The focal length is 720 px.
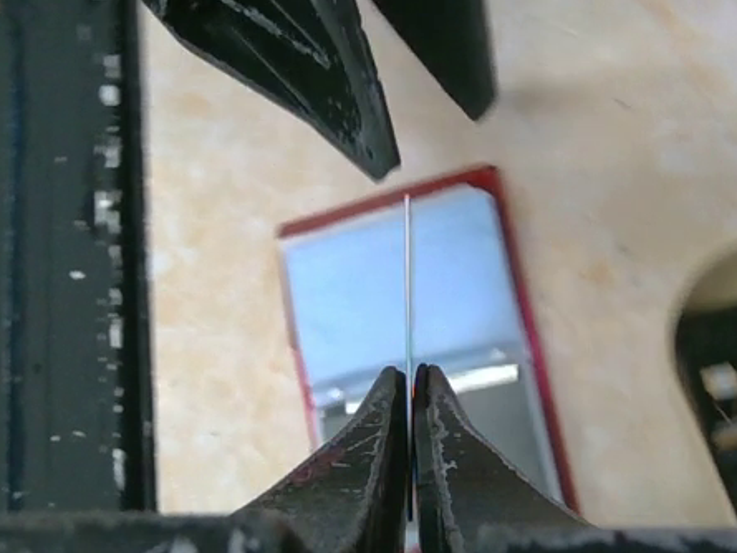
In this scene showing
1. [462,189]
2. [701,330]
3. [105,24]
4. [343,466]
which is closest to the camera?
[343,466]

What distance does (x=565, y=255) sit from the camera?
11.23 inches

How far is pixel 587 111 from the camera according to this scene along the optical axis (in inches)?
11.51

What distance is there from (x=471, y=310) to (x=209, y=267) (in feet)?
0.433

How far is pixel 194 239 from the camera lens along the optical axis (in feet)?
1.155

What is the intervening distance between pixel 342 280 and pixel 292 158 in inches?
2.74

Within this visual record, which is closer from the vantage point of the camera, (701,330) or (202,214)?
(701,330)

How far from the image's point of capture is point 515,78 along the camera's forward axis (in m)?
0.306

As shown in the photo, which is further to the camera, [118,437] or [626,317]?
[118,437]

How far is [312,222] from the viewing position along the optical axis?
32.7 centimetres

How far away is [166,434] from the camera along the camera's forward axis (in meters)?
0.339

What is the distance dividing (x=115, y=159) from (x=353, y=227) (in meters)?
0.143

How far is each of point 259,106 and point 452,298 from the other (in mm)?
140

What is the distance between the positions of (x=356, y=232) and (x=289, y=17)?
0.123 m

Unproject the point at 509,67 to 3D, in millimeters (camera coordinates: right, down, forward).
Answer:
(62, -91, 308)

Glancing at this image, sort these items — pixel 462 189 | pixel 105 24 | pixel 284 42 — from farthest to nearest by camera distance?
pixel 105 24, pixel 462 189, pixel 284 42

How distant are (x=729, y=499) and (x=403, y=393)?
167 millimetres

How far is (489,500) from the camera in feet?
0.262

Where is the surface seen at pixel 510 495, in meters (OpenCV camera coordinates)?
(0.017, 0.025, 0.081)

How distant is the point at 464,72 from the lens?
0.763ft

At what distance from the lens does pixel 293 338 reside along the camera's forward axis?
0.319m

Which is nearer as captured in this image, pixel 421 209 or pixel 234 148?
pixel 421 209

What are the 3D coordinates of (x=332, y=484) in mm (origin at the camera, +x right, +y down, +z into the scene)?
(-4, 25, 86)
